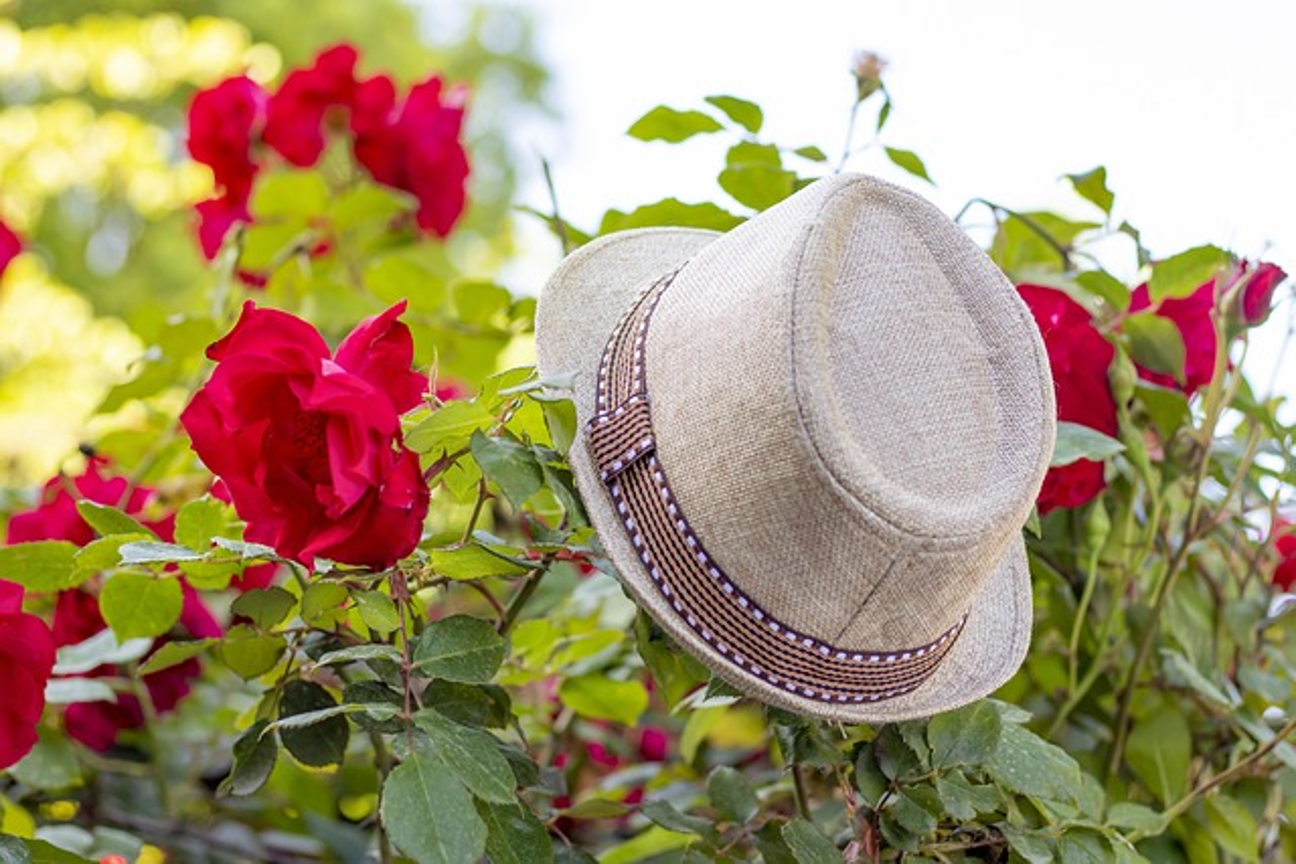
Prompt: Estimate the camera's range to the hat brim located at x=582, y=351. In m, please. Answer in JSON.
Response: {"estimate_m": 0.946}

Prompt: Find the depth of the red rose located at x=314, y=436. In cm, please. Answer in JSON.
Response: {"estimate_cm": 84.9}

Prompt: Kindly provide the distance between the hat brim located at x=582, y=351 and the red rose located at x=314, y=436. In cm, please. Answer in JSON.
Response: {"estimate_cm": 14.5}

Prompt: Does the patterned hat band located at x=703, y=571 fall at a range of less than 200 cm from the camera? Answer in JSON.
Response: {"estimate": true}

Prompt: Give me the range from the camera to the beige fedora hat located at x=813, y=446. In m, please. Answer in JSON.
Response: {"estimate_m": 0.817}

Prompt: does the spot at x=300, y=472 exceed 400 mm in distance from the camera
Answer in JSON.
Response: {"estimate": true}

